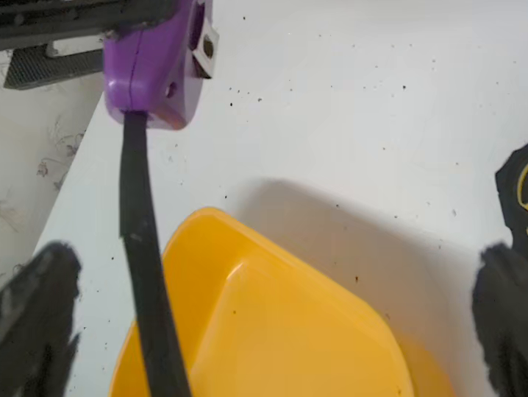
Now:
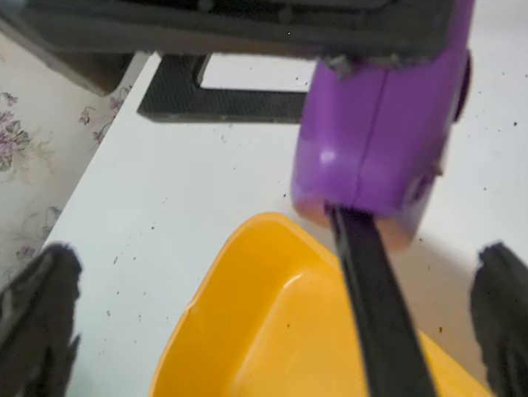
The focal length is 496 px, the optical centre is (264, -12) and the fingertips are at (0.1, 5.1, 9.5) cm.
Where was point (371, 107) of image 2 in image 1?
[134, 51]
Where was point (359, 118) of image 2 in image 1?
[128, 58]
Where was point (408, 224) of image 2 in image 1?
[169, 110]
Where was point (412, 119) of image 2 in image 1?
[159, 51]
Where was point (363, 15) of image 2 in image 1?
[122, 3]
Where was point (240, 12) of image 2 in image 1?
[43, 19]
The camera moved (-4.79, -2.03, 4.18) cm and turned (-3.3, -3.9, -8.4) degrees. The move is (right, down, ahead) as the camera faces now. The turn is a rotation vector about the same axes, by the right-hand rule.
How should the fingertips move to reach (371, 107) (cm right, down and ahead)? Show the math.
Match in image 1: (134, 51)
Lens distortion: small
Corrected for the turn = (134, 51) rotated by (3.3, 3.9, 8.4) degrees = (164, 5)
Shift in x = 164 − 371 = -207 px
Pixels from centre = 164 − 264 = -100 px
Depth = (focal length × move right − pixels from centre × move ahead) ÷ shift = (496 × (-4.79) − (-100) × 4.18) ÷ (-207) = (-2375.84 − (-418)) ÷ (-207) = -1957.84 ÷ (-207) = 9.5 cm
Right of the camera ≈ 2.0 cm
Down from the camera ≈ 2.1 cm
From the fingertips = (right, down, depth) − fingertips = (2.0, 2.1, 9.5) − (0.1, 5.1, 9.5) = (1.9, -3.0, 0.0) cm
Between the fingers? no
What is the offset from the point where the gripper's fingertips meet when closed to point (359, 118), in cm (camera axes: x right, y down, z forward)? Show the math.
Match in image 1: (128, 58)
Lens distortion: small
Corrected for the turn = (128, 58) rotated by (3.3, 3.9, 8.4) degrees = (158, 11)
Shift in x = 158 − 359 = -201 px
Pixels from centre = 158 − 264 = -106 px
Depth = (focal length × move right − pixels from centre × move ahead) ÷ shift = (496 × (-4.79) − (-106) × 4.18) ÷ (-201) = (-2375.84 − (-443.08)) ÷ (-201) = -1932.76 ÷ (-201) = 9.6 cm
Right of the camera = (x − centre x) × depth ÷ focal length = (359 − 264) × 9.6 ÷ 496 = 1.8 cm
Down from the camera = (y − centre y) × depth ÷ focal length = (118 − (-12)) × 9.6 ÷ 496 = 2.5 cm
From the fingertips = (right, down, depth) − fingertips = (1.8, 2.5, 9.6) − (0.1, 5.1, 9.5) = (1.7, -2.6, 0.1) cm
Between the fingers? no
